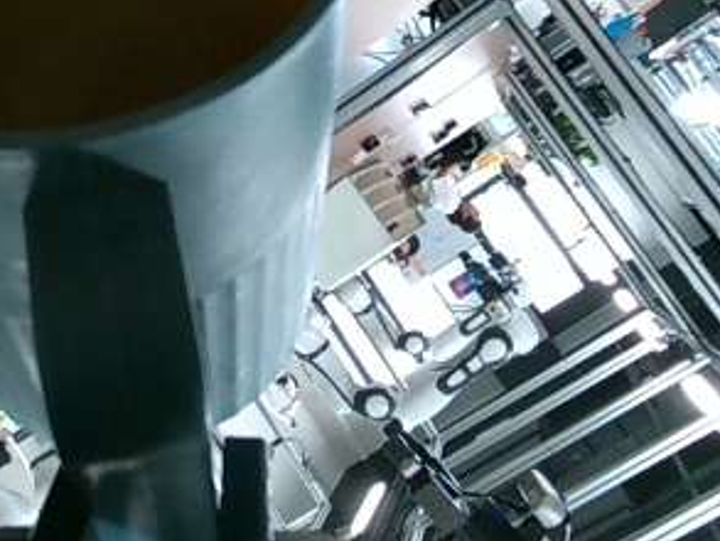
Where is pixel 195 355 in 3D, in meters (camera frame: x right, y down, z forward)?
(-0.018, 0.009, 0.101)

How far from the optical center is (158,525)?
0.409 ft

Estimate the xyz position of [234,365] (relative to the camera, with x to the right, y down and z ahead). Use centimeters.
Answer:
(-2.1, 1.5, 15.8)

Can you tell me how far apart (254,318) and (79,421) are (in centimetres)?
5.2

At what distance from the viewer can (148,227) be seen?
103 millimetres

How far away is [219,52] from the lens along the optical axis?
16.6 cm

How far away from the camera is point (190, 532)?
0.130m

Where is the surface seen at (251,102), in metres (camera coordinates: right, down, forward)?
(-0.013, -0.020, 0.110)

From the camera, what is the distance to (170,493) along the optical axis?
11.7 cm

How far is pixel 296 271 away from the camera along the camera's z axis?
0.514 feet

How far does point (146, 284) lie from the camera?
0.100 metres

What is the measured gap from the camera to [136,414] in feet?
0.339

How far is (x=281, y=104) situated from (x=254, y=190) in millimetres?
14

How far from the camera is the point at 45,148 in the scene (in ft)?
0.324
